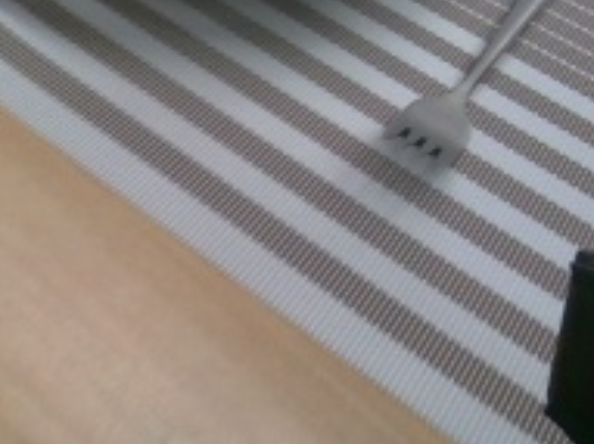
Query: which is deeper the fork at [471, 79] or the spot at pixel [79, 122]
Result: The fork at [471, 79] lies farther out.
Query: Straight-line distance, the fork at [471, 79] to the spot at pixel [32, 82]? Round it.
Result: Around 15 cm, point to point.
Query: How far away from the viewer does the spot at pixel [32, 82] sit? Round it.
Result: I'd say 21 cm.
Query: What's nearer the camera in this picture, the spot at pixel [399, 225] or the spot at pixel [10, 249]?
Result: The spot at pixel [10, 249] sits closer.
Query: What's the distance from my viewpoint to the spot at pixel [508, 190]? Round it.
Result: Roughly 24 cm.
